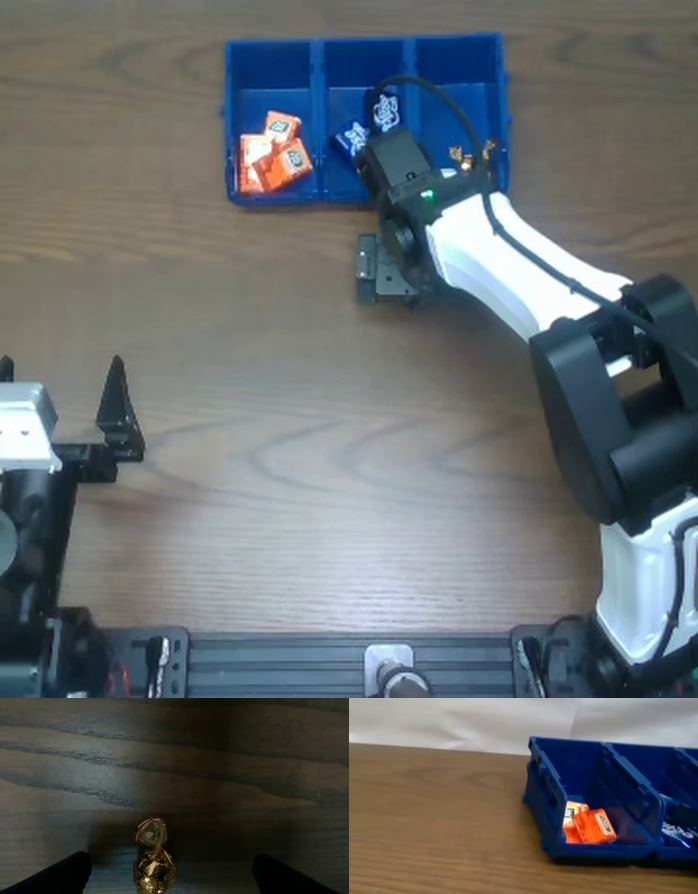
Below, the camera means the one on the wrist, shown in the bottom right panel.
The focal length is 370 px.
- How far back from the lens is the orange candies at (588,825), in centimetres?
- It's roughly 41.4 centimetres from the lens.
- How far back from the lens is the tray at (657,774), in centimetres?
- It's roughly 54.7 centimetres from the lens.
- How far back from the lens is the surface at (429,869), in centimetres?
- It's roughly 35.5 centimetres from the lens.
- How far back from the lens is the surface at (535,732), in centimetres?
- It's roughly 62.1 centimetres from the lens.
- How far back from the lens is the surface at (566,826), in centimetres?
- It's roughly 40.9 centimetres from the lens.
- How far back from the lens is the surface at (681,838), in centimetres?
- It's roughly 45.4 centimetres from the lens.
